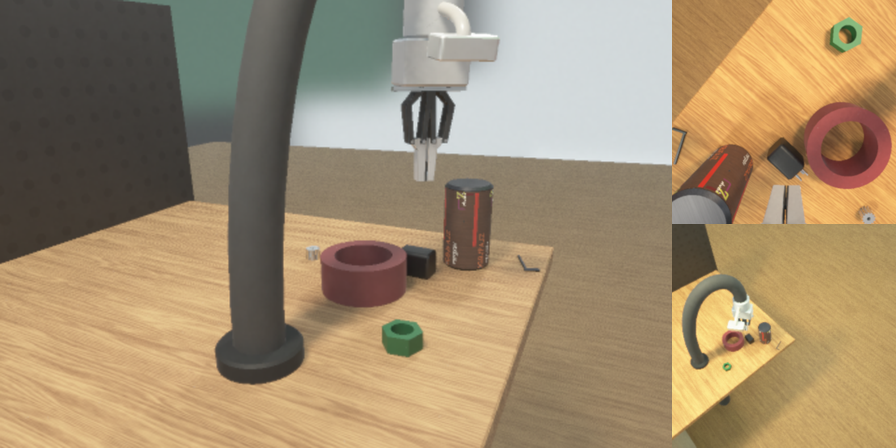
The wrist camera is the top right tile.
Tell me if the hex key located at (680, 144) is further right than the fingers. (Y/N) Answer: N
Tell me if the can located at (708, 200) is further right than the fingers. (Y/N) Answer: N
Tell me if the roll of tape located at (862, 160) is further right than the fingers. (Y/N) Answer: Y
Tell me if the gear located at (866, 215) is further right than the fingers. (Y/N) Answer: Y
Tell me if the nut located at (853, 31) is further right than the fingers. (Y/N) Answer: Y
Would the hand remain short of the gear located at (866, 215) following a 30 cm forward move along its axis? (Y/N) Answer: N
